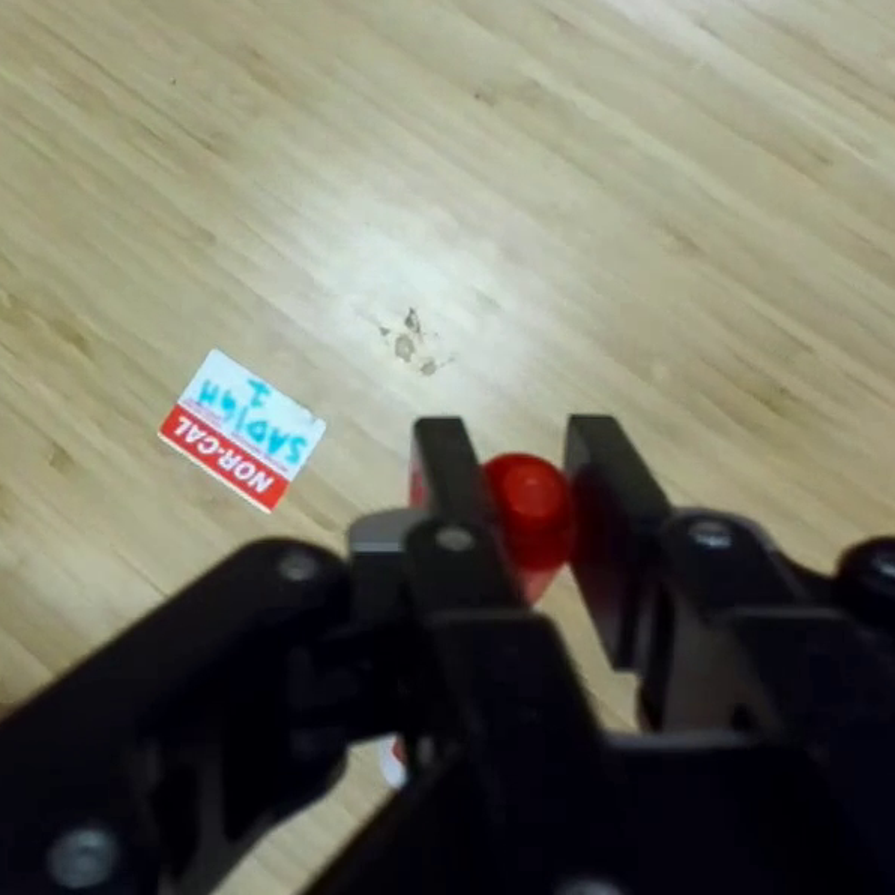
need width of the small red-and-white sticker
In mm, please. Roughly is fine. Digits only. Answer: 50
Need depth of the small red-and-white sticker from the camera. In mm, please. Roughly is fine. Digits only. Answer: 388
